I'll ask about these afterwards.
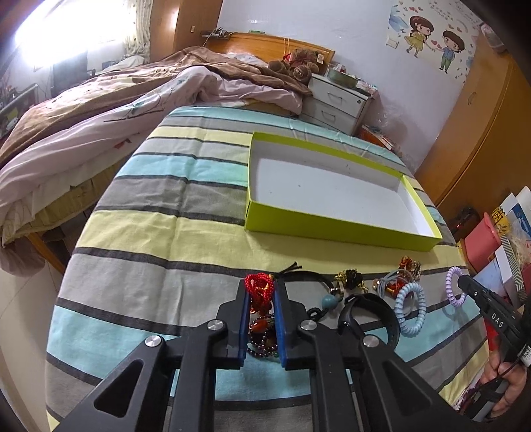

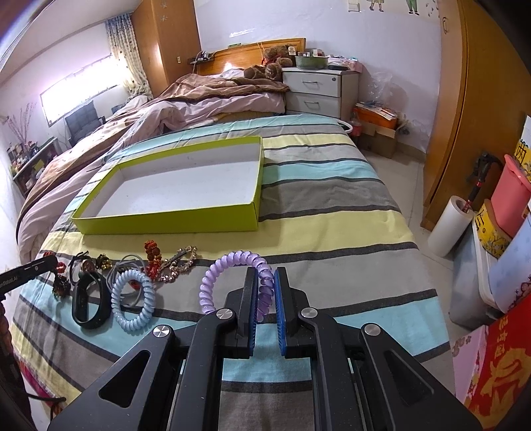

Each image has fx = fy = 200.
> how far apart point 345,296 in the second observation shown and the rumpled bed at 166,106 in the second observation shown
961 mm
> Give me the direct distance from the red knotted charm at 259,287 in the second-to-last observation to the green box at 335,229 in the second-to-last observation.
107 mm
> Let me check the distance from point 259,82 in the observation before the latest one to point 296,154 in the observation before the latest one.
934 mm
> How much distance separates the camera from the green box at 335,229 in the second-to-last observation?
185 mm
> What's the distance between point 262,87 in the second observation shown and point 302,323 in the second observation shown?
1312 mm
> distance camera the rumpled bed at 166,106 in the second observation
729 mm
